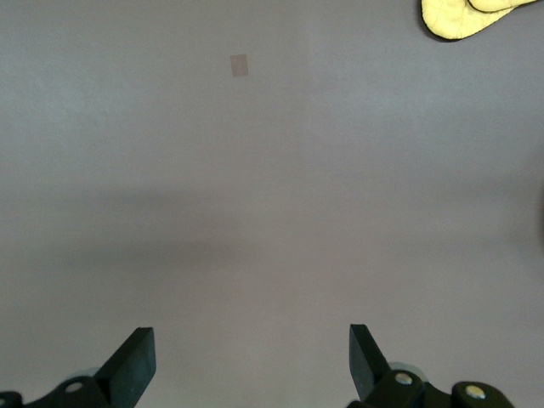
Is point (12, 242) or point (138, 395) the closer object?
point (138, 395)

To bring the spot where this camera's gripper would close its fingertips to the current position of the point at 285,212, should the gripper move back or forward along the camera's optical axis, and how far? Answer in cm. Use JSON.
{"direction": "forward", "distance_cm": 36.3}

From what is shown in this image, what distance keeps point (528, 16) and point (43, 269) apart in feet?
2.763

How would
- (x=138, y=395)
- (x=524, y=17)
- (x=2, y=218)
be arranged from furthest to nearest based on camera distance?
(x=2, y=218) > (x=524, y=17) > (x=138, y=395)

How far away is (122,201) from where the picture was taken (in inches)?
20.58

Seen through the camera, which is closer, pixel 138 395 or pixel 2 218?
pixel 138 395

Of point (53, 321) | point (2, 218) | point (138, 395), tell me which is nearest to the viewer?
point (138, 395)

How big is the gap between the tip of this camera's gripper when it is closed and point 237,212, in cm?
37.0

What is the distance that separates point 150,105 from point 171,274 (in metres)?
0.272

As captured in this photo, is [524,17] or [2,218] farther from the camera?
[2,218]

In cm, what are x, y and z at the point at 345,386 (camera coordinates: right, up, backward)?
(13.0, -32.7, -59.9)

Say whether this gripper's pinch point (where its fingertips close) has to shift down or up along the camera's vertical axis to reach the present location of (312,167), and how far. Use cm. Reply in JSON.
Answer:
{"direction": "up", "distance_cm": 12.5}

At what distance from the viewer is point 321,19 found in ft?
1.540

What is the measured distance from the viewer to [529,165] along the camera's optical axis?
51.5 centimetres

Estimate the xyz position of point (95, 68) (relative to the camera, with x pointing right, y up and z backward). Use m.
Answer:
(-0.264, 0.205, -0.481)

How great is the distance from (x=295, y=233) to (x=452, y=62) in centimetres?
34.8

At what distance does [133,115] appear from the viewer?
1.623 feet

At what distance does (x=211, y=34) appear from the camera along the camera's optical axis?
1.549ft

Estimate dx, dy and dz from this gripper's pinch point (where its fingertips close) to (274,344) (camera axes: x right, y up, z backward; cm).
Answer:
(0.9, -17.9, -41.5)

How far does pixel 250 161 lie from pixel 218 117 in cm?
8.2

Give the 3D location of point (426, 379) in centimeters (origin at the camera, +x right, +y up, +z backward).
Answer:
(27.7, -31.4, -59.7)

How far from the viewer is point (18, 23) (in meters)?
0.467

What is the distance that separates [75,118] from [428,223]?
1.896 feet

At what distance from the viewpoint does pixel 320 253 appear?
543mm

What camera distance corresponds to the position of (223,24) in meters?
0.469

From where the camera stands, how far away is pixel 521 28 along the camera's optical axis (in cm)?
47.3

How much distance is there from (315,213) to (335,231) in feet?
0.145
